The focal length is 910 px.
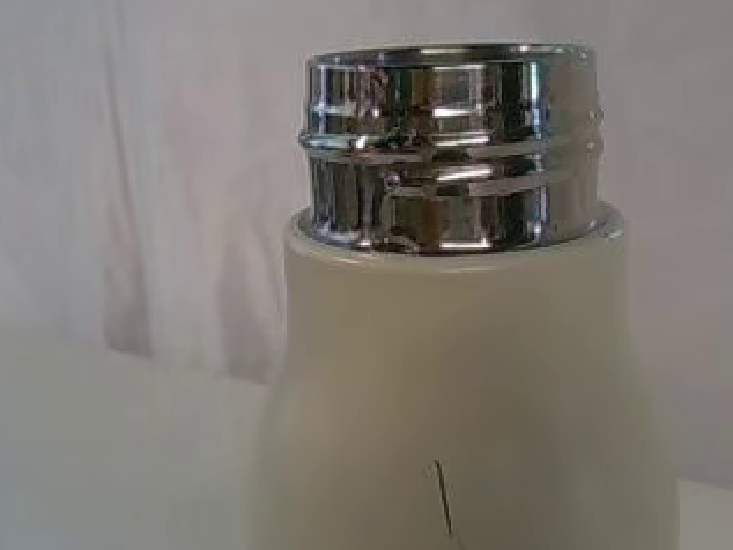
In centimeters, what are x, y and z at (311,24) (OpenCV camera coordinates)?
(-3.4, -15.7, 59.5)

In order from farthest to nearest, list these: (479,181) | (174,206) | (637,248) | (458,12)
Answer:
(174,206) → (458,12) → (637,248) → (479,181)

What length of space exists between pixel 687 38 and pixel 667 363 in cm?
17.4

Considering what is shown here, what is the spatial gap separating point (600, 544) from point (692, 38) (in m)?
0.389

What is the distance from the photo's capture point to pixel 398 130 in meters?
0.115

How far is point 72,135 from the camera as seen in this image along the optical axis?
74.8 centimetres

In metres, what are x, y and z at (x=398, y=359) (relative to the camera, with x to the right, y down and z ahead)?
(0.004, 0.011, 0.118)

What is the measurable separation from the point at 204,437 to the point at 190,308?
195 mm

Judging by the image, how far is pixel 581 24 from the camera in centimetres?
49.1

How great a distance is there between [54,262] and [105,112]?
6.12 inches

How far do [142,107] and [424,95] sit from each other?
618 millimetres

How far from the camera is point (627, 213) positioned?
49.7 cm

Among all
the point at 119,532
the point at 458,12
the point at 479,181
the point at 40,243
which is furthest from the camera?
the point at 40,243

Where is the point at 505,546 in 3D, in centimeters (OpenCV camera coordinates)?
(1.9, 3.7, 12.2)

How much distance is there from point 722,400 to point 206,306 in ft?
1.289

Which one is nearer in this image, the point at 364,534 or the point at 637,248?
the point at 364,534

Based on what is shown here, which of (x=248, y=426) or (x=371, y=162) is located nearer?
(x=371, y=162)

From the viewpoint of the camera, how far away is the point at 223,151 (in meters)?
0.664

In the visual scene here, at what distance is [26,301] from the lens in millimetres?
839

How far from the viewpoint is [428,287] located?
115 mm

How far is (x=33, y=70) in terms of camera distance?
754 millimetres

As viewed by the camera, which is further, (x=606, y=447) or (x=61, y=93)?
(x=61, y=93)

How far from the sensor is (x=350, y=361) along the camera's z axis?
12.2 cm
